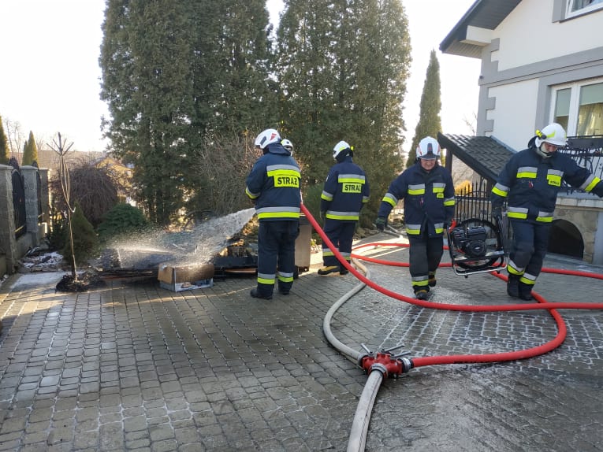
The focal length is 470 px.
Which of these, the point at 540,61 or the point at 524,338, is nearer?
the point at 524,338

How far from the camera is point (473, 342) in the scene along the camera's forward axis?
431 cm

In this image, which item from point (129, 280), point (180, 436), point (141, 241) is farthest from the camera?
point (141, 241)

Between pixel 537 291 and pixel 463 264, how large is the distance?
1188 mm

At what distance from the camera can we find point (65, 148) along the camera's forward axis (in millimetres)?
6811

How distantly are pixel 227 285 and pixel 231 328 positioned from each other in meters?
1.82

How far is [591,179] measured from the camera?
5600 mm

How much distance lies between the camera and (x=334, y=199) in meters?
6.81

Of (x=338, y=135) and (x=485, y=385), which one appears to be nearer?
(x=485, y=385)

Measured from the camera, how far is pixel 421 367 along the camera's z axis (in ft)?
12.4

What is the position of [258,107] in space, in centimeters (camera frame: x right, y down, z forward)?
(-127, -355, 1395)

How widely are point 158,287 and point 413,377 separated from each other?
401cm

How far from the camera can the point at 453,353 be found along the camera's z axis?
4028 mm

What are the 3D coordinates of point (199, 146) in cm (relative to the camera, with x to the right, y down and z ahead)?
(-287, -222, 1313)

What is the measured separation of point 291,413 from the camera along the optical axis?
3.09 metres

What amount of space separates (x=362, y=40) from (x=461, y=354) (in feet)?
43.3

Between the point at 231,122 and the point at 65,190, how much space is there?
7538mm

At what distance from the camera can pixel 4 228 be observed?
7213 millimetres

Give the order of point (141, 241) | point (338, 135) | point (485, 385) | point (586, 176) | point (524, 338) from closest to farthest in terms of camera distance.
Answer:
point (485, 385)
point (524, 338)
point (586, 176)
point (141, 241)
point (338, 135)

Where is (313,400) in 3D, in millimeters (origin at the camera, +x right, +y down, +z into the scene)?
(84, 1222, 3255)

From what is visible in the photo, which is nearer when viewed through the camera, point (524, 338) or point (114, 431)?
point (114, 431)

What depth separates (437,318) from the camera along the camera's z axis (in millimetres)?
5035

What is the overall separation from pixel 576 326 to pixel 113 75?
488 inches
